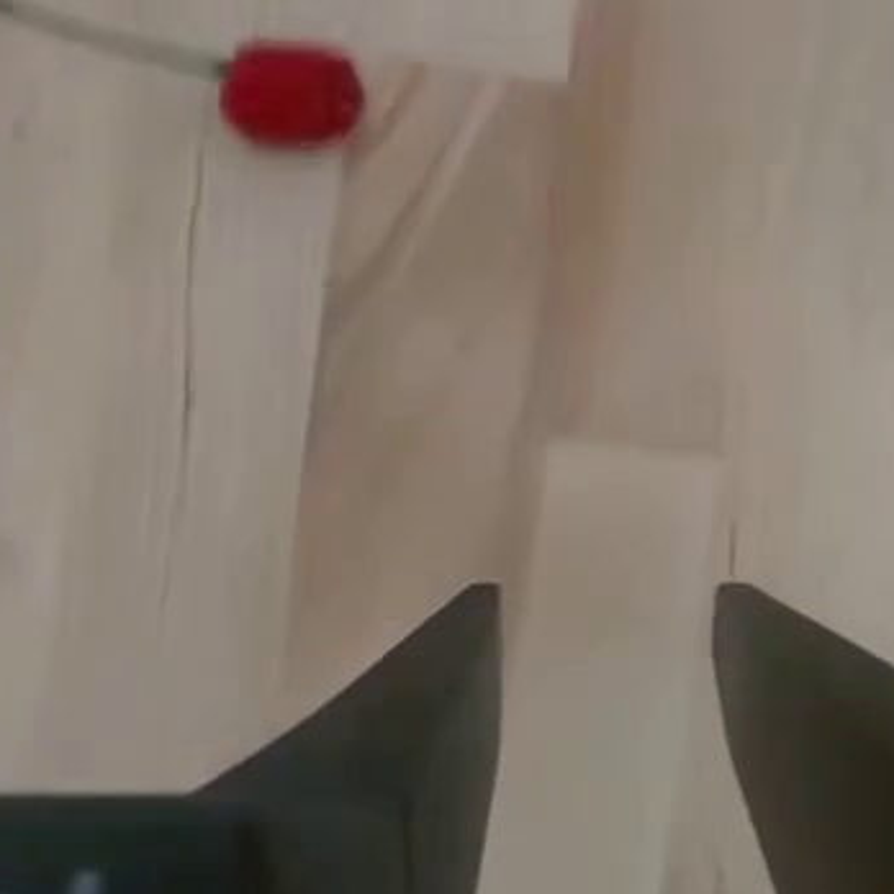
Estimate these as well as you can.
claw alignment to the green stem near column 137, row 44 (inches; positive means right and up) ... [-3.8, +3.1]
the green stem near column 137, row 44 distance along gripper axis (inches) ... 3.9
